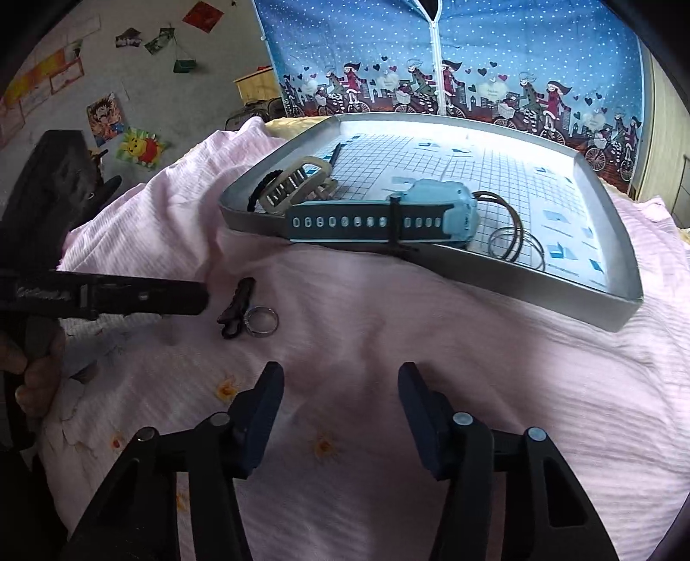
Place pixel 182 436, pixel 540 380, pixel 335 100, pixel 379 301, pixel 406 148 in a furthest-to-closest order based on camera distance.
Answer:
pixel 335 100 → pixel 406 148 → pixel 379 301 → pixel 540 380 → pixel 182 436

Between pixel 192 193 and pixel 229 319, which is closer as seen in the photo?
pixel 229 319

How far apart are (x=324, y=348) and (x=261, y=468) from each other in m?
0.067

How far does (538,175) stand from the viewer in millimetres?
206

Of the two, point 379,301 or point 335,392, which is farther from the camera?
point 379,301

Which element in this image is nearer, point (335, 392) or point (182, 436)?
point (182, 436)

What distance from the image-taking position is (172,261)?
212mm

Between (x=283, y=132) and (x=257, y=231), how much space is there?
29.8cm

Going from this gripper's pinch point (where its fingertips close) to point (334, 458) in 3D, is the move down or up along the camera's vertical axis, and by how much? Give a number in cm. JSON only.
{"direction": "down", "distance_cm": 3.0}

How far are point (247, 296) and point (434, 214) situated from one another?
0.125 metres

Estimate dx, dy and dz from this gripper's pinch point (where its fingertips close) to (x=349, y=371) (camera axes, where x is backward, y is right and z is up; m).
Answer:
(0.006, 0.003, 0.003)

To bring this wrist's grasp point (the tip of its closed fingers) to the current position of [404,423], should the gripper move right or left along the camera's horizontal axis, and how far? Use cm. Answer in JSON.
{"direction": "right", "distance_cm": 2.6}

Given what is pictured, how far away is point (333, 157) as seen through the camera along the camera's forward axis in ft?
0.932

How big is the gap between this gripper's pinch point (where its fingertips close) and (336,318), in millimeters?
31

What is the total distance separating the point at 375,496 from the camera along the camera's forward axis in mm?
83

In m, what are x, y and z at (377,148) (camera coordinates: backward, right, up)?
(-0.285, 0.045, 0.187)

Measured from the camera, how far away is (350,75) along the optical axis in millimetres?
746

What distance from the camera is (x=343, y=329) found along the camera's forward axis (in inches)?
5.53

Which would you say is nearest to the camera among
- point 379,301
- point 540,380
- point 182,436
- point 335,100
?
point 182,436

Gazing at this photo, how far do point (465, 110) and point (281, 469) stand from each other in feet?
3.285

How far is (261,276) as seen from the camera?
178 mm

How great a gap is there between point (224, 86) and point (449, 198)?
8.415 ft

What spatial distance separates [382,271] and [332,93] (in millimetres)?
1083

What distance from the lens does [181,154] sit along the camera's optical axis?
5.300ft

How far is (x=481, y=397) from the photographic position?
9.9 cm

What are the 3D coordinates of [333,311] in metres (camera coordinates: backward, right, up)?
(-0.149, -0.004, -0.006)

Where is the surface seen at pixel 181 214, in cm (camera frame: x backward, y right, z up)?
(-24.5, -17.7, 9.6)
